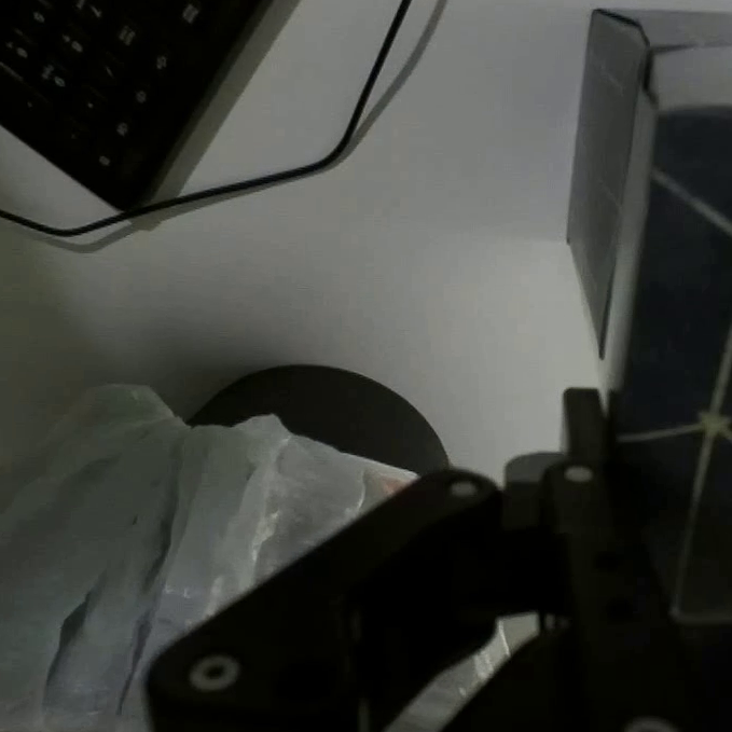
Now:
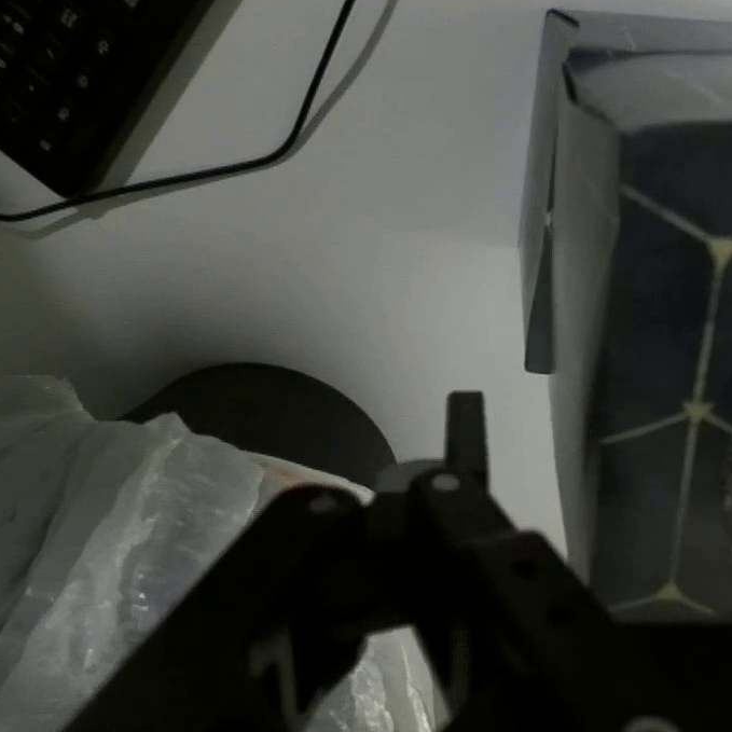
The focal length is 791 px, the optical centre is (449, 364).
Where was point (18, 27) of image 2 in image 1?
[77, 46]
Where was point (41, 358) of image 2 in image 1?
[95, 369]
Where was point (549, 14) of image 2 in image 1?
[595, 14]
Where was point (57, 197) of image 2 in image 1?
[113, 211]
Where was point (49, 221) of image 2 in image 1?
[103, 234]
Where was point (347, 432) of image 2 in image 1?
[410, 432]
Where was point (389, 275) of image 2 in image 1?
[438, 273]
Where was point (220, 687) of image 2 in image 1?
on the gripper
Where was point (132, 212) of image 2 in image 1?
[184, 222]
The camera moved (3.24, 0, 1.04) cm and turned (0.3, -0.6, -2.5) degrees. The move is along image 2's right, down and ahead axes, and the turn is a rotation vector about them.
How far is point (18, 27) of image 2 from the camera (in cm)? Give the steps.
In image 1: (77, 46)
Lens distortion: small
With the camera's turn undone = (77, 46) rotated by (-0.3, 0.6, 2.5) degrees = (102, 37)
Disparity in x = 102 - 18 = 84 px
Pixels from centre = 102 - 449 = -347 px
Depth = (focal length · move right - pixels from centre · move ahead) / disparity = (791 · 3.24 - (-347) · 1.04) / 84 = (2562.84 - (-360.88)) / 84 = 2923.72 / 84 = 34.8 cm
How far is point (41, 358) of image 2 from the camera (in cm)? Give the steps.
In image 1: (95, 369)
Lens distortion: small
With the camera's turn undone = (95, 369) rotated by (-0.3, 0.6, 2.5) degrees = (105, 358)
Disparity in x = 105 - 41 = 64 px
Pixels from centre = 105 - 449 = -344 px
Depth = (focal length · move right - pixels from centre · move ahead) / disparity = (791 · 3.24 - (-344) · 1.04) / 64 = (2562.84 - (-357.76)) / 64 = 2920.6 / 64 = 45.6 cm
